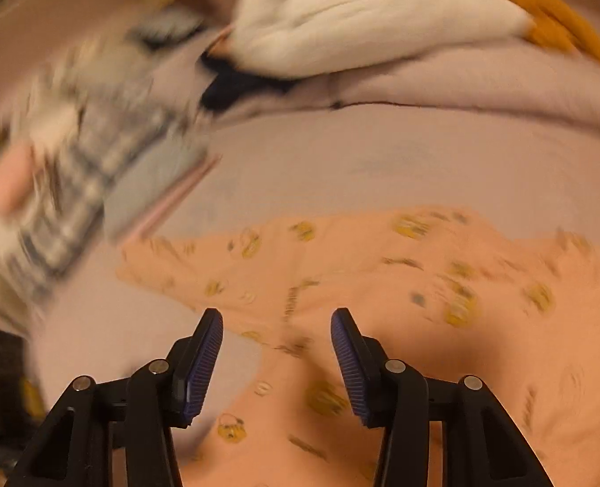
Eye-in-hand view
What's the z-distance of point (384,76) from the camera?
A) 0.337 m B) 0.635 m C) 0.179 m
A
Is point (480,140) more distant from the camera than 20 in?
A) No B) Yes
A
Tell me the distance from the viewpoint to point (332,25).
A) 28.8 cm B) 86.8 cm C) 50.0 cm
A
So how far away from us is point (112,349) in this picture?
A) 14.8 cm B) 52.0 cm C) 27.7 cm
C
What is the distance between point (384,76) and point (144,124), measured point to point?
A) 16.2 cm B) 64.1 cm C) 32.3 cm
B
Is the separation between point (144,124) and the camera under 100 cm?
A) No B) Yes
B
